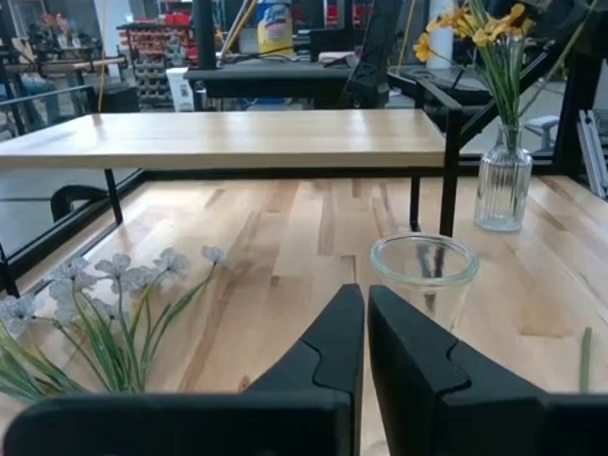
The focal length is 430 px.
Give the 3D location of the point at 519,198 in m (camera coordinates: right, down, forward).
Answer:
(0.263, -0.037, 0.512)

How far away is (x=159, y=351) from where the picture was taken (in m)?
0.386

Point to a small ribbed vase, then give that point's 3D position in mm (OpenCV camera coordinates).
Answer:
[503,184], at (241, -53, 509)

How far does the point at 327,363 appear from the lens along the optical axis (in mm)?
65

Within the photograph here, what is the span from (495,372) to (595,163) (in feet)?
2.353

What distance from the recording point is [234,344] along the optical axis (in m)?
0.388

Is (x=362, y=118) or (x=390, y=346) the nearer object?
(x=390, y=346)

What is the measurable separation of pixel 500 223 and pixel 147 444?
0.550 m

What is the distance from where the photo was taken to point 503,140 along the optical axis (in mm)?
507

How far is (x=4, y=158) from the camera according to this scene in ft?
1.569

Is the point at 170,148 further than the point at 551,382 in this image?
Yes

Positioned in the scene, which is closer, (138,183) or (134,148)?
(134,148)

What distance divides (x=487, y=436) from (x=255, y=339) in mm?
366

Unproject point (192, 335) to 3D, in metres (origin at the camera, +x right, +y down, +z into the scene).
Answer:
(-0.101, 0.098, 0.400)

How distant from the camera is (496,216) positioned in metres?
0.520

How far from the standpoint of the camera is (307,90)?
1139mm

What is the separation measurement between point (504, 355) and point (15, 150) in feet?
1.832

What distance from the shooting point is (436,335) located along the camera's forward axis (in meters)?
0.075
